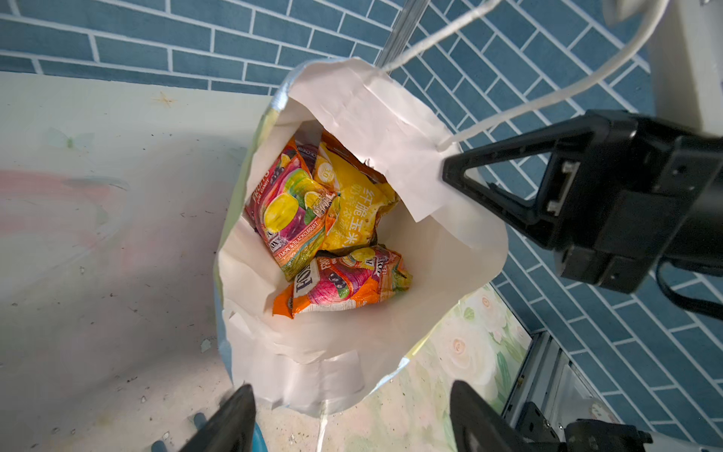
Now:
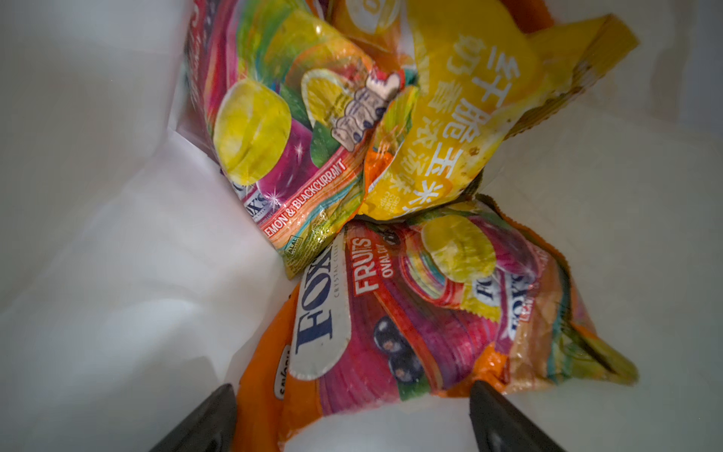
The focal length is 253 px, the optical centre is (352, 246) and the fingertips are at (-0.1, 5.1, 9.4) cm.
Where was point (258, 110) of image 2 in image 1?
[286, 202]
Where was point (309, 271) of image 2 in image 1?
[295, 272]
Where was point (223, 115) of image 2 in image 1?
[271, 204]
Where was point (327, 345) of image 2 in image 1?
[310, 285]
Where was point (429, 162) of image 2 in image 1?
[350, 224]
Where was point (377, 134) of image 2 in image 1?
[329, 210]
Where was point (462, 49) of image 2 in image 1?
[354, 187]
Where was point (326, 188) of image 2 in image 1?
[309, 234]
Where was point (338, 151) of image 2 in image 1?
[315, 218]
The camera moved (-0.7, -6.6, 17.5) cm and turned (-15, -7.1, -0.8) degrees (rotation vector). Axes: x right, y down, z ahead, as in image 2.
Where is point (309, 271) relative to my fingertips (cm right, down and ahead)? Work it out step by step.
Match in image 1: (295, 272)
Lens distortion: small
Without the rotation = (295, 272) rotated by (15, 7.1, 0.8) degrees = (327, 205)
Parallax in y = 205 - 271 = -66 px
Pixels from centre = 205 - 246 = -41 px
Depth = (focal length × move down - pixels from centre × move ahead) / parallax = (253 × (-6.6) - (-41) × 17.5) / (-66) = (-1669.8 - (-717.5)) / (-66) = -952.3 / (-66) = 14.4 cm
Right of the camera = (x - centre x) × depth / focal length = (309 - 352) × 14.4 / 253 = -2.4 cm
Down from the camera = (y - centre y) × depth / focal length = (271 - 246) × 14.4 / 253 = 1.4 cm
From the fingertips = (right, down, depth) - fingertips = (-2.4, 1.4, 14.4) - (-0.1, 5.1, 9.4) = (-2.3, -3.7, 5.0) cm
Between the fingers? no
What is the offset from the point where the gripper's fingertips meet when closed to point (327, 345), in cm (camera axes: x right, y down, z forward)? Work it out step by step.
Match in image 1: (310, 285)
Lens distortion: small
Without the rotation = (310, 285) rotated by (15, 7.1, 0.8) degrees = (342, 218)
Parallax in y = 218 - 345 = -127 px
Pixels from centre = 218 - 246 = -28 px
Depth = (focal length × move down - pixels from centre × move ahead) / parallax = (253 × (-6.6) - (-28) × 17.5) / (-127) = (-1669.8 - (-490)) / (-127) = -1179.8 / (-127) = 9.3 cm
Right of the camera ≈ -0.9 cm
Down from the camera ≈ 3.4 cm
From the fingertips = (right, down, depth) - fingertips = (-0.9, 3.4, 9.3) - (-0.1, 5.1, 9.4) = (-0.8, -1.7, -0.1) cm
Between the fingers? maybe
